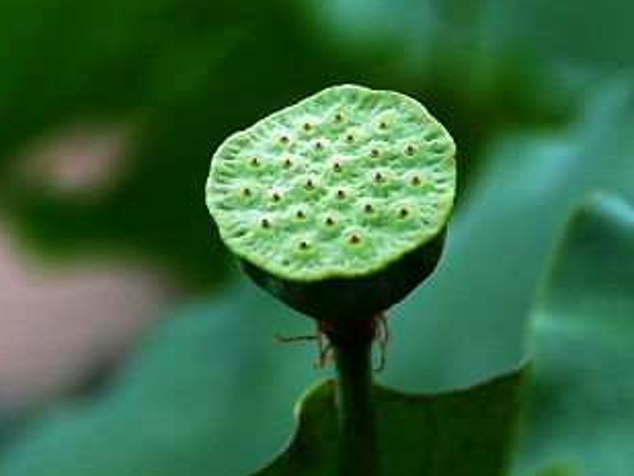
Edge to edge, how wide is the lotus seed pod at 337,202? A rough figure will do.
7 cm.
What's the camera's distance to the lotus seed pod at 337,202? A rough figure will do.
72 cm.
